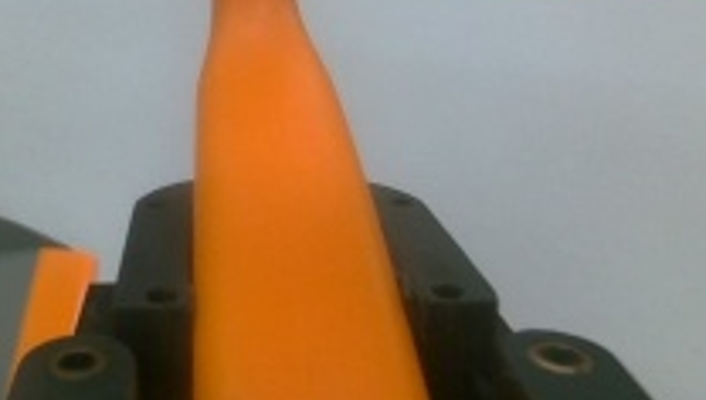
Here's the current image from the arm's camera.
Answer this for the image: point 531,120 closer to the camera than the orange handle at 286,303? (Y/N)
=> N
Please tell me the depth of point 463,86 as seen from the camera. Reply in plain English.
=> Relative to the camera, point 463,86 sits at a depth of 0.298 m.
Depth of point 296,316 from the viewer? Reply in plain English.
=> Relative to the camera, point 296,316 sits at a depth of 0.080 m.
